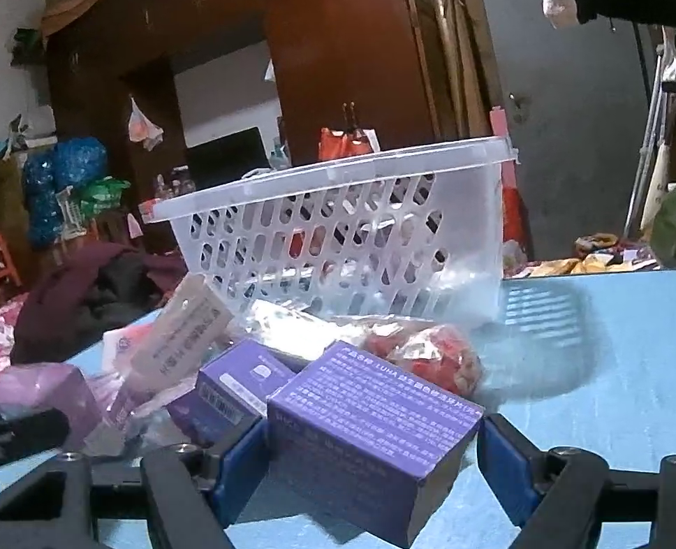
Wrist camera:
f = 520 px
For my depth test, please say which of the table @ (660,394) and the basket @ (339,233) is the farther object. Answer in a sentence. Of the table @ (660,394) and the basket @ (339,233), the one sitting further away is the basket.
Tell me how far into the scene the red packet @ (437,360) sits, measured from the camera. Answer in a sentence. The red packet @ (437,360) is at a depth of 242 millimeters.
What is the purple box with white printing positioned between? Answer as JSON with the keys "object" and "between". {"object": "purple box with white printing", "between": "the two gripper jaws"}
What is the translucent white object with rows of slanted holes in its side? A plastic basket
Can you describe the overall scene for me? A gripper is positioned around a purple box on a light blue surface, with other small boxes and plastic-wrapped packets nearby. A translucent plastic basket stands behind them. The background is a cluttered room with brown wooden furniture, a grey door and colourful plastic bags.
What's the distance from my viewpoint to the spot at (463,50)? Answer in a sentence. In camera coordinates, the spot at (463,50) has a depth of 2477 millimeters.
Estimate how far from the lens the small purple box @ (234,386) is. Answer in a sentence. Looking through the camera, the small purple box @ (234,386) is about 219 millimeters away.
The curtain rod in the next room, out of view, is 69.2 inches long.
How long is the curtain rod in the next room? 69.2 inches
